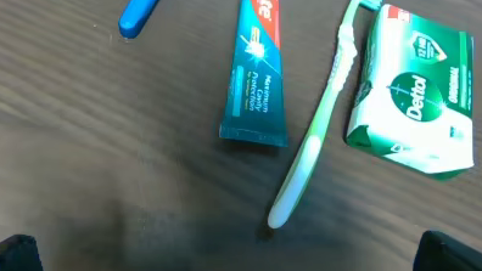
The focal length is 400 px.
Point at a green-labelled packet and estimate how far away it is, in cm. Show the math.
Position in the image: (412, 117)
Edges: (361, 79), (472, 105)
Apparent size = sqrt((472 - 361)**2 + (105 - 79)**2) = 114 px
True size ~ 5.5 cm
Depth = focal length * true size / apparent size = 400 * 5.5 / 114 = 19.3 cm
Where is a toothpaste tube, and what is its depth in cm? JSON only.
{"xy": [254, 118], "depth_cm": 19.4}
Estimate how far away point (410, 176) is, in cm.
20.5
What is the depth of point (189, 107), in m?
0.202
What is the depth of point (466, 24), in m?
0.264
